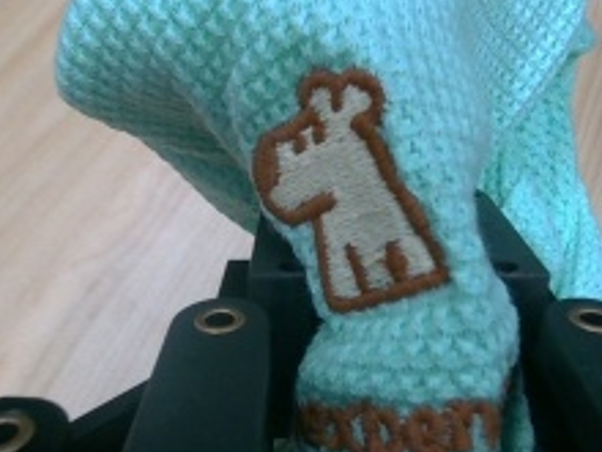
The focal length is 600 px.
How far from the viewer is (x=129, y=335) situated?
0.241 m

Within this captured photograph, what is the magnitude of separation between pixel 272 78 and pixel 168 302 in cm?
18.5

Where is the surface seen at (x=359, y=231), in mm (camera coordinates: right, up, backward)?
(8, -1, -76)

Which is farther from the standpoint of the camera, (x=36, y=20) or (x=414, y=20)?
(x=36, y=20)

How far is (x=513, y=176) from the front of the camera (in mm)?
108

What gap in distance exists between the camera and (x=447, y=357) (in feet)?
0.229

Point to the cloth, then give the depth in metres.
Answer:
(365,116), 0.074 metres

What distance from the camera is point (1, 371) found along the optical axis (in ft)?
0.781

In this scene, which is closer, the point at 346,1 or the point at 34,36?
the point at 346,1

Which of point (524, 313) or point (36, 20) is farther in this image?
point (36, 20)

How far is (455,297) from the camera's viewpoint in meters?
0.072

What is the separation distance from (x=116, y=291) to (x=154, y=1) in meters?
0.188

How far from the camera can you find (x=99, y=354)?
239mm

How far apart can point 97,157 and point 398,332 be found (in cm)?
23.9

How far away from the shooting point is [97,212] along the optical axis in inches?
10.55

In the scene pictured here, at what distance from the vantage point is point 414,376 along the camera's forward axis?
0.228 feet

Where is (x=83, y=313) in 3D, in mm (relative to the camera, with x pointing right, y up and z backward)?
(-89, -36, -247)
